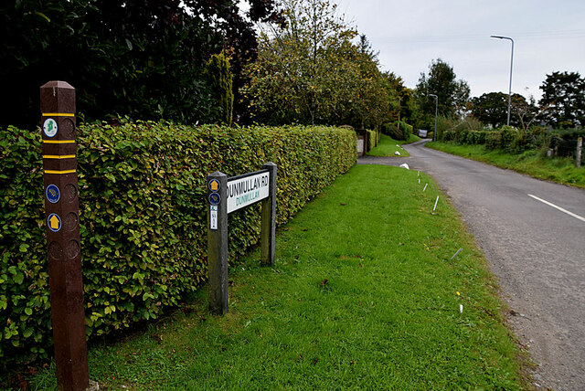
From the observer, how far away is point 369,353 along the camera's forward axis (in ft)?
10.7

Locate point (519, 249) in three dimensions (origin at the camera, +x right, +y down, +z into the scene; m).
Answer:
(3.99, 0.96, 6.34)

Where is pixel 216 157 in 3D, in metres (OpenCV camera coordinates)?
(-0.94, -0.47, 4.45)

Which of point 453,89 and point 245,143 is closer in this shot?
point 245,143

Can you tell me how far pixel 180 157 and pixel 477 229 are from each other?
6380 mm

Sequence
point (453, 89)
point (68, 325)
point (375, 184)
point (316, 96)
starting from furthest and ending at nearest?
point (453, 89)
point (316, 96)
point (375, 184)
point (68, 325)

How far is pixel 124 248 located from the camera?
3133 millimetres

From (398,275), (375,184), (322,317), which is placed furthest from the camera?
(375,184)

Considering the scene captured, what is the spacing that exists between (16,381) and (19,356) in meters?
0.17

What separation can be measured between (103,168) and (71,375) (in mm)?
1520

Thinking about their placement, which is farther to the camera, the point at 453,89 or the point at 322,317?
the point at 453,89

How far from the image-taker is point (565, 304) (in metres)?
4.44

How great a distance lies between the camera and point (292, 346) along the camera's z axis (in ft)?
10.9

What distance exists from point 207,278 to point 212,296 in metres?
0.59

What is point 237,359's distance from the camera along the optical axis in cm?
311

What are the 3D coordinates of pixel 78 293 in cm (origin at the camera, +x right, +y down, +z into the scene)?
(-149, 68, 250)

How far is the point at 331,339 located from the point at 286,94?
44.8 ft

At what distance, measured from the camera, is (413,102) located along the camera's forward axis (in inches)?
2721

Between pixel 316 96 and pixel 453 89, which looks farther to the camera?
pixel 453 89

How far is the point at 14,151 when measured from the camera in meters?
2.51

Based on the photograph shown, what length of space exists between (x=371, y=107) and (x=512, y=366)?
108 ft

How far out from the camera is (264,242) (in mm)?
5148

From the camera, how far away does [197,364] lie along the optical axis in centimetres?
304
